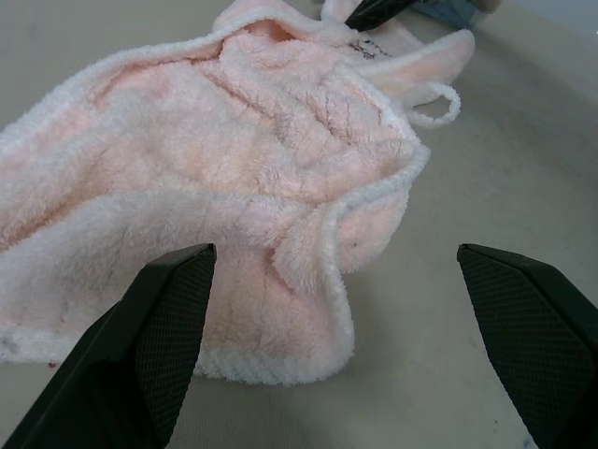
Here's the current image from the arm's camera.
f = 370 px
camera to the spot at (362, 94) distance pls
about 23.6cm
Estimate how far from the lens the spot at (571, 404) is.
about 6.1cm
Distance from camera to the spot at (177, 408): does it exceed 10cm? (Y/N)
N
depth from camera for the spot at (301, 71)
about 27.0cm
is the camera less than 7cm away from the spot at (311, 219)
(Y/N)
N
